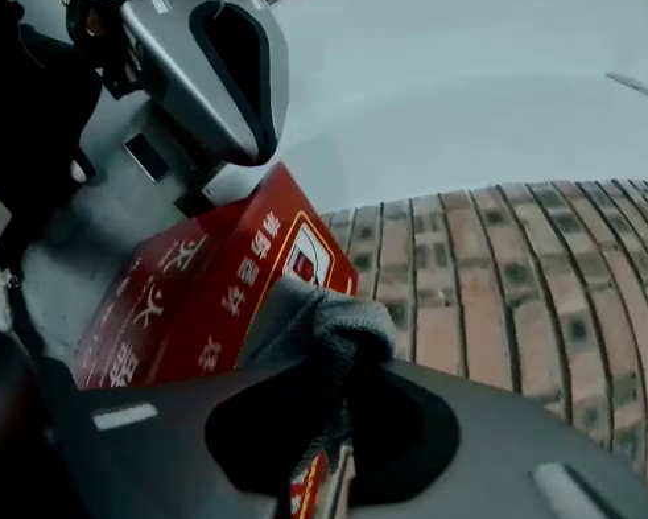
<question>Pixel (259, 303) vs the grey cloth at (329, 317), which is nearer the lens?</question>
<answer>the grey cloth at (329, 317)</answer>
<question>Estimate the distance from the camera to pixel (273, 90). Measure in millimeters.</question>
<answer>88 millimeters</answer>
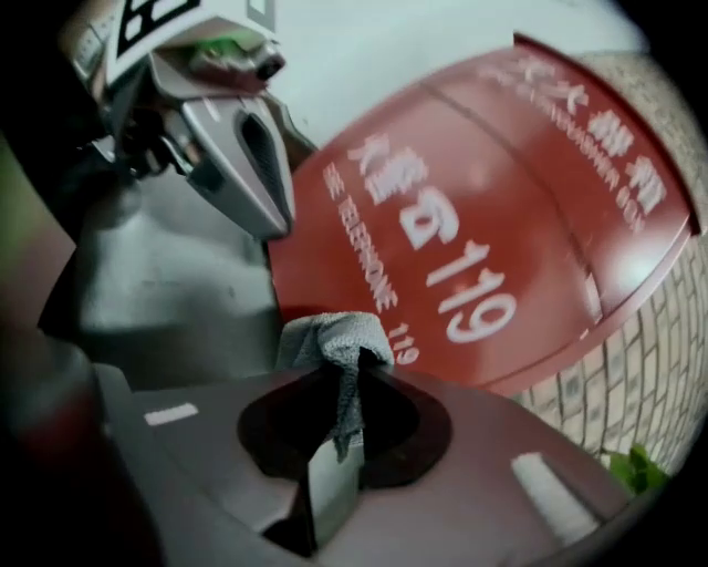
<question>Pixel (312, 146) vs pixel (496, 206), which is nearer the lens?</question>
<answer>pixel (496, 206)</answer>
<question>Estimate the distance from the camera to pixel (465, 214). Measure in millimeters.</question>
<answer>113 millimeters</answer>
